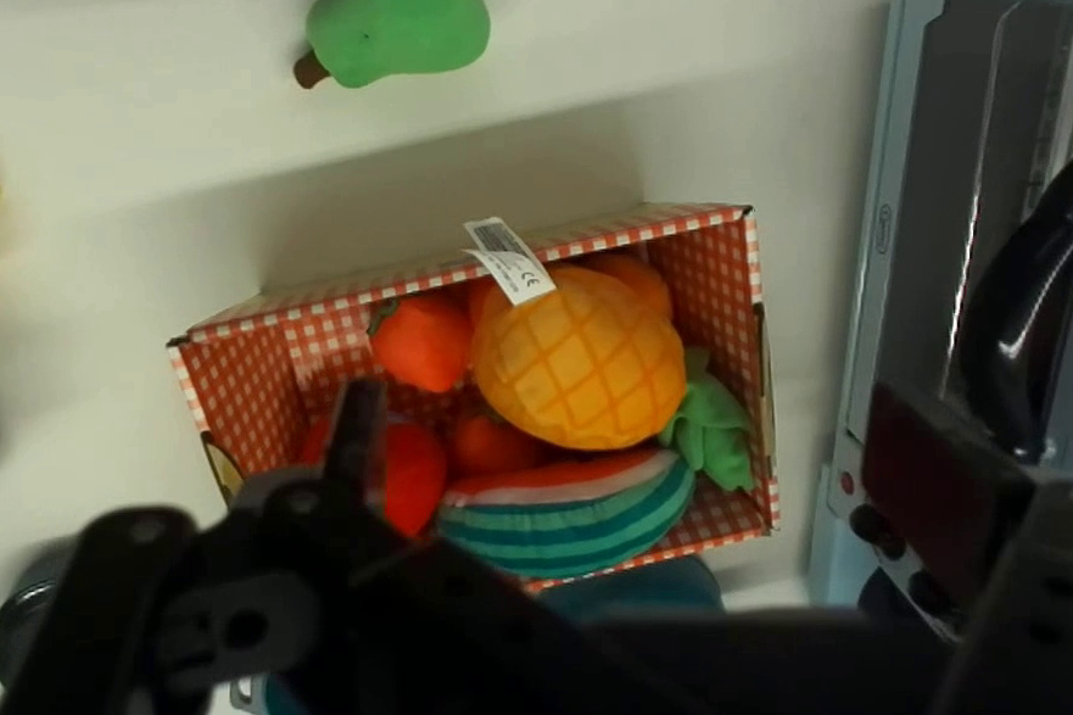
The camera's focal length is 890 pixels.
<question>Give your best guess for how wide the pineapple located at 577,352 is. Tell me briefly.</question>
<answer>The pineapple located at 577,352: about 3.5 inches.</answer>
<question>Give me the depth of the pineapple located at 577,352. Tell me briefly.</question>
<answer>Its depth is about 14.7 inches.</answer>
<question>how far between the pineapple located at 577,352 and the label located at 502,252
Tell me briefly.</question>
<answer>Straight line: 2.1 inches.</answer>
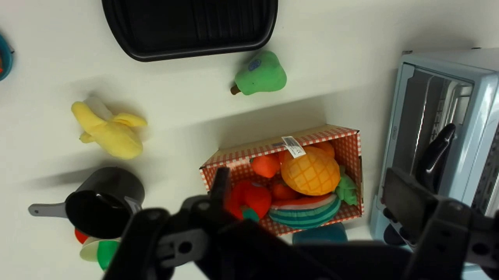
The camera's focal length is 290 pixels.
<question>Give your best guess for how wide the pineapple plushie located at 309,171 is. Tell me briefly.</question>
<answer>The pineapple plushie located at 309,171: about 3.8 inches.</answer>
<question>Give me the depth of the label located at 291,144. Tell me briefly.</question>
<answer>Its depth is about 17.4 inches.</answer>
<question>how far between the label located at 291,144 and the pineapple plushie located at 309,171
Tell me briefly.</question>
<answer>Straight line: 2.0 inches.</answer>
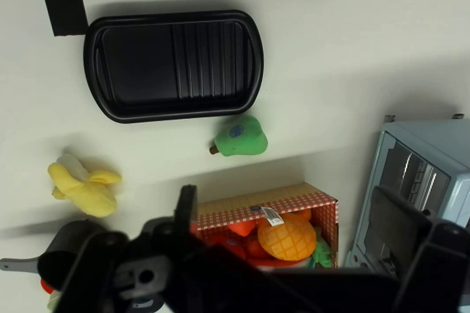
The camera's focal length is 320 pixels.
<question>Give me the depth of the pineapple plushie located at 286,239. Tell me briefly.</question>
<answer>Its depth is about 20.0 inches.</answer>
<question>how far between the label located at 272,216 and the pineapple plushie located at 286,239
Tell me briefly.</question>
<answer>Straight line: 1.7 inches.</answer>
